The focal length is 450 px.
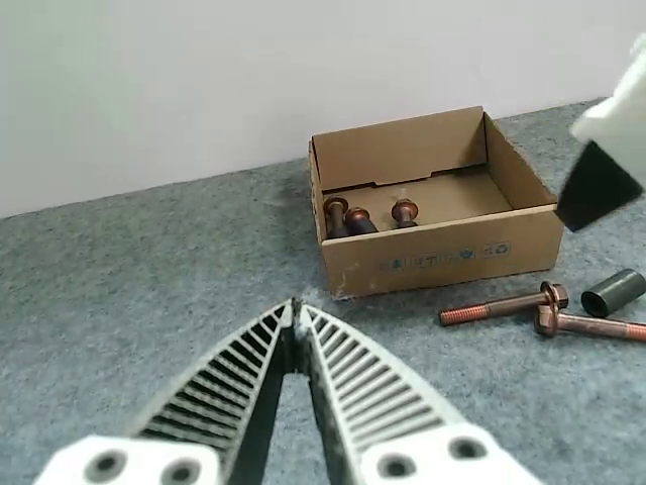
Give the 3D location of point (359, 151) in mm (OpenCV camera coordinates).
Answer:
(33, -79, 400)

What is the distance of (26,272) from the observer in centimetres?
38.9

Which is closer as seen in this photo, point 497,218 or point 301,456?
point 301,456

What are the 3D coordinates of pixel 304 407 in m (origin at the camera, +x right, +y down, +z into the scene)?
(-0.010, 0.092, 0.252)

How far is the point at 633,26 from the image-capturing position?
45.1cm

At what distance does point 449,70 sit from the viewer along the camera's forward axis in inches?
17.79

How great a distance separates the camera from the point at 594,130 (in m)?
0.148

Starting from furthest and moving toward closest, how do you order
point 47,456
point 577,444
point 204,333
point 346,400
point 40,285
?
point 40,285 > point 204,333 > point 47,456 > point 577,444 > point 346,400

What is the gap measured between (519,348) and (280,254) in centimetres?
18.4

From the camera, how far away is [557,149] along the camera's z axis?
424 millimetres

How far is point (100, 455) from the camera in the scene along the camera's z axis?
0.234 ft

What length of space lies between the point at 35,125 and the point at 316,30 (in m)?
0.275

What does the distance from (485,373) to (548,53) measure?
0.357m

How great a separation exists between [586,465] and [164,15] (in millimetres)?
430

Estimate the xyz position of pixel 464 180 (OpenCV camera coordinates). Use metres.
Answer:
(0.125, -0.053, 0.400)

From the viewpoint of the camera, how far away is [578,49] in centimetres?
45.8

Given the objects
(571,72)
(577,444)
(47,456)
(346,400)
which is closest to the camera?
(346,400)

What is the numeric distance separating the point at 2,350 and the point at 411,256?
291 millimetres

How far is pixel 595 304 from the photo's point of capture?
271mm

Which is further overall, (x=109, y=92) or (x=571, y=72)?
(x=571, y=72)

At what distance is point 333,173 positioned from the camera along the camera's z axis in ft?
1.339

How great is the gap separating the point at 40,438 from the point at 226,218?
0.705ft
